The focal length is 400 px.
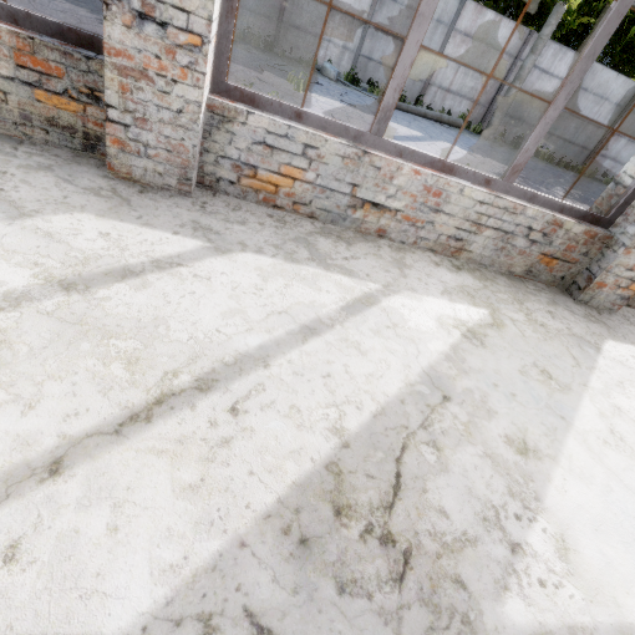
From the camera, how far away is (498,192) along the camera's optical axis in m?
3.59

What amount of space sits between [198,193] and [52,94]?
111 cm

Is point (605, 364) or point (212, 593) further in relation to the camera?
point (605, 364)

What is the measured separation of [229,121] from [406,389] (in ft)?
7.59

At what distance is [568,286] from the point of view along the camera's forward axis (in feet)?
13.9

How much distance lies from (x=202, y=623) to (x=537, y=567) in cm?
147

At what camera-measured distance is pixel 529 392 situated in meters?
2.72

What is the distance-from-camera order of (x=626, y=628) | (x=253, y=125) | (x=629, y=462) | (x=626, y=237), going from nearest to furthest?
(x=626, y=628), (x=629, y=462), (x=253, y=125), (x=626, y=237)

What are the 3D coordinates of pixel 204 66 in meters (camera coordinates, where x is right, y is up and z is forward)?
(-0.71, 1.60, 2.59)

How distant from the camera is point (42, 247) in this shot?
7.50 feet

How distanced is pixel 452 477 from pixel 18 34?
12.2 feet

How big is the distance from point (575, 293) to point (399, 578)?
3754 millimetres

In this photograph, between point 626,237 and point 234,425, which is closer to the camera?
point 234,425

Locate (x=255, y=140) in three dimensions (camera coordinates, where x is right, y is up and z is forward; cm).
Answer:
(-47, 136, 310)

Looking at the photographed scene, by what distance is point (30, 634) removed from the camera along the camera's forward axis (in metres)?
1.15

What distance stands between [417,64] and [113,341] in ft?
57.7

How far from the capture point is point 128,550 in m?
1.37

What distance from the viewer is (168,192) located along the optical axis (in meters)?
3.13

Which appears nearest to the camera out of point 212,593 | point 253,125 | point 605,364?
point 212,593

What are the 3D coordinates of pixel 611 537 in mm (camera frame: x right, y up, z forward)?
(1555, -1160, 2028)

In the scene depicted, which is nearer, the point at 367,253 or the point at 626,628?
the point at 626,628

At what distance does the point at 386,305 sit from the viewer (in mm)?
2944

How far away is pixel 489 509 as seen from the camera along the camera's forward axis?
1.92m
